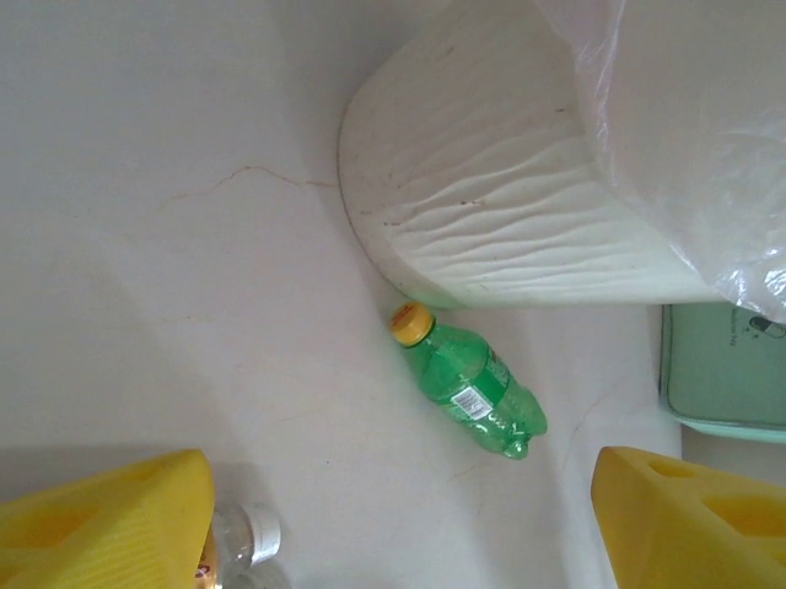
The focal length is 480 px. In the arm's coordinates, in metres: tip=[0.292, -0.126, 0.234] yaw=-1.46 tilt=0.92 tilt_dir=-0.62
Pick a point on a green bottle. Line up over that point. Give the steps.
Green bottle: at (459, 373)
Spot straight below the gripper: (131, 419)
Offset right in the image ~ 0.199 m
Offset up in the image ~ 0.025 m
Image right, in the arm's axes = (cos(yaw), sin(yaw)) = (cos(-1.46), sin(-1.46)) = (0.111, -0.994)
Image up, in the arm's axes = (-sin(yaw), cos(yaw)) = (0.994, 0.111)
Move = offset right * image right + offset up * image up = 0.199 * (0.111, -0.994) + 0.025 * (0.994, 0.111) = (0.047, -0.195) m
Goal = tip + move = (0.292, -0.126) + (0.047, -0.195) = (0.339, -0.321) m
Length of the move = sqrt(0.047**2 + (-0.195)**2) = 0.201 m
Lined up before the move (within 0.02 m)? 0.201 >= 0.02, so no
